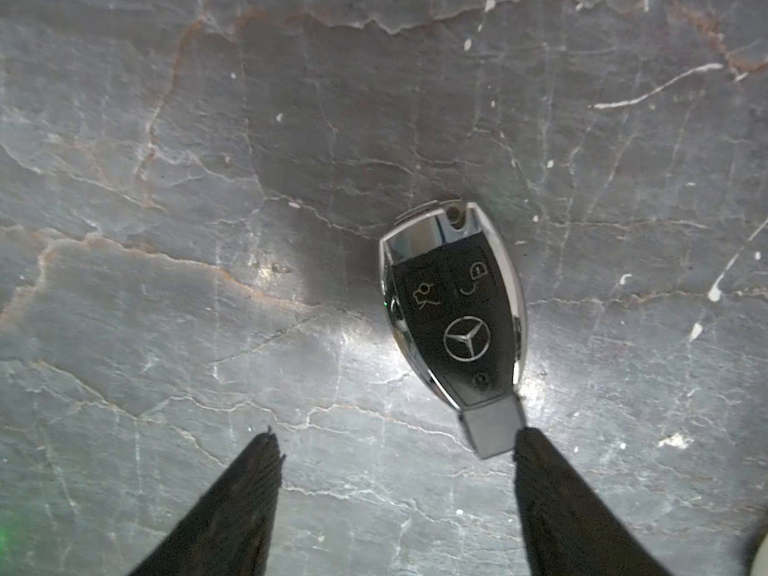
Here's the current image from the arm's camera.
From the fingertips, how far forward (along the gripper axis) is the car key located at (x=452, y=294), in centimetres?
1.6 cm.
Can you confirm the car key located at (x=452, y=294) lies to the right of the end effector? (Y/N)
Y.
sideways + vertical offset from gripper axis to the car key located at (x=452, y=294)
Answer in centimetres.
Right 1.4 cm / up 3.4 cm.
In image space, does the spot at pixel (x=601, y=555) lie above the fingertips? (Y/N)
N.
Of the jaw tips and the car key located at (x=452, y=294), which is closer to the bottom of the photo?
The jaw tips.
